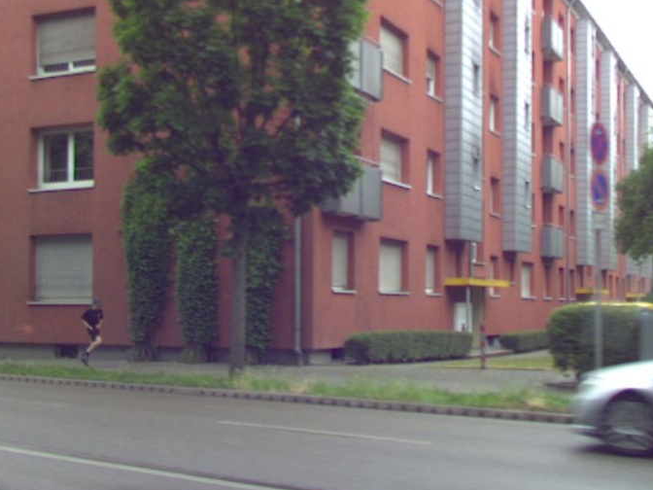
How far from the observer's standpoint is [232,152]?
18395 millimetres

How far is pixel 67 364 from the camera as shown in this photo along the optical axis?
63.5 feet

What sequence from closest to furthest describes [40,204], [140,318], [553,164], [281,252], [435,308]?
[281,252], [140,318], [40,204], [435,308], [553,164]

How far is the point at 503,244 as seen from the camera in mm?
33858

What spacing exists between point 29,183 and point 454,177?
466 inches

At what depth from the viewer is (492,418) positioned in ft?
42.3

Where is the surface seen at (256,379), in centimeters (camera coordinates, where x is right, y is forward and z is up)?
(-123, 1684, -228)

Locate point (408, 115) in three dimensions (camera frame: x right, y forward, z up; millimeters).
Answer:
(2188, 25980, 3355)

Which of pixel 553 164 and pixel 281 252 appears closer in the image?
pixel 281 252

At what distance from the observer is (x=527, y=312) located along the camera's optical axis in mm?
36853

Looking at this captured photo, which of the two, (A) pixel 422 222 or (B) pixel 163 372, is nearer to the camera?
(B) pixel 163 372

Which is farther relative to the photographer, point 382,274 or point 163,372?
point 382,274

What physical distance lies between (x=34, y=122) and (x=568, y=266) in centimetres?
2672

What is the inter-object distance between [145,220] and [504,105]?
1624 centimetres

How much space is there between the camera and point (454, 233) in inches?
1111

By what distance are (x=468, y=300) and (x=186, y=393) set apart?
51.2 feet

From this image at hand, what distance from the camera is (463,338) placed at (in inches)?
1042

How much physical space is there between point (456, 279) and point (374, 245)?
6493 mm

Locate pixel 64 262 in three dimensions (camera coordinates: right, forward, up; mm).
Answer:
(-6441, 23968, -429)

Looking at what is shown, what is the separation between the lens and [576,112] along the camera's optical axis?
4550cm

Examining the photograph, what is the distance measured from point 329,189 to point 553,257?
23.7 meters

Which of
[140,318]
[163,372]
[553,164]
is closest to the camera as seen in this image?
[163,372]

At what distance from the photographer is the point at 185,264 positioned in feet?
71.6
